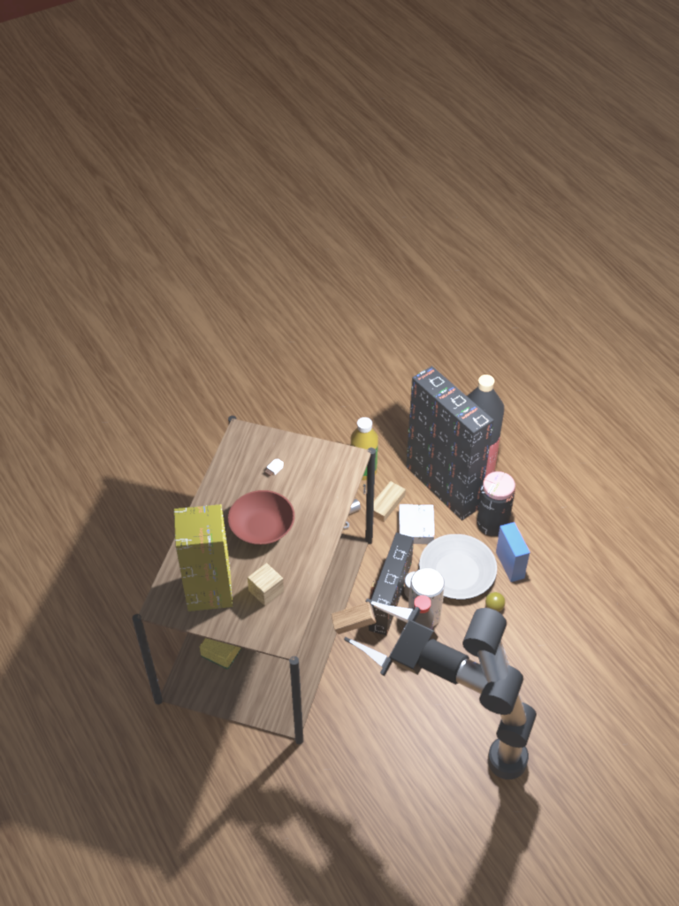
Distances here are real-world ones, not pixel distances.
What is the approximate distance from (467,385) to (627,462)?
0.41 meters

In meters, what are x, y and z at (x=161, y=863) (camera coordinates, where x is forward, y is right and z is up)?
(2.004, -0.307, -0.709)

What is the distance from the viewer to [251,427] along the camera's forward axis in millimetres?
2237

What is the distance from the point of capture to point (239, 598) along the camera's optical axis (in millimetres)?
1993

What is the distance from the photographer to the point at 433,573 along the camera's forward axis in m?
2.23

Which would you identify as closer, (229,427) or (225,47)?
(229,427)

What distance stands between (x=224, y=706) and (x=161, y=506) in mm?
501

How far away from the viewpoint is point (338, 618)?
1958 millimetres

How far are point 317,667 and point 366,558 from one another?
0.27m

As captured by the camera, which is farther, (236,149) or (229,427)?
(236,149)

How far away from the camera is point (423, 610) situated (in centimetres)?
215.5

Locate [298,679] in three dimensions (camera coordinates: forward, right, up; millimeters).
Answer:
(1957, -69, -382)

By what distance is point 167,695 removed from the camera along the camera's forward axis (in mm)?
2201

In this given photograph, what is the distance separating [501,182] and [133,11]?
142.3 cm

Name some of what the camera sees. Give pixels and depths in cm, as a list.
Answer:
- box (203, 557): 186.0 cm

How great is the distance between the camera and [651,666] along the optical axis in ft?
7.36

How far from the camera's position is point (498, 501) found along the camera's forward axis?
92.22 inches

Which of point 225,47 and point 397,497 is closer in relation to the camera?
point 397,497
